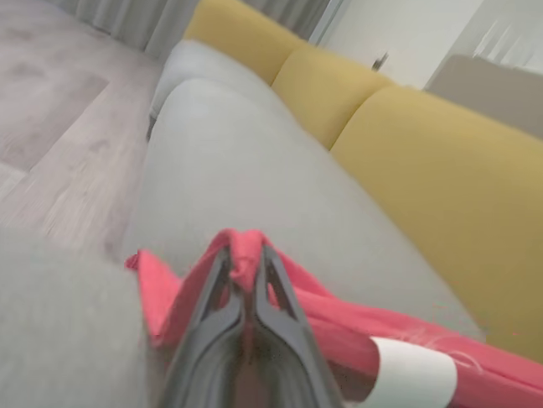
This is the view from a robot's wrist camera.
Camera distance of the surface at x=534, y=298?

0.69 m.

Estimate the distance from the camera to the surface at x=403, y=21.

2.19 m.

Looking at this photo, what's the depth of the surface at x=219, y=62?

1.93 m.

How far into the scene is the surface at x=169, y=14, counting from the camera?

3.19 m.

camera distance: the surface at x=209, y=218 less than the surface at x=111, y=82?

Yes.

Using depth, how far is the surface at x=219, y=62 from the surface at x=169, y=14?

1.59 m.

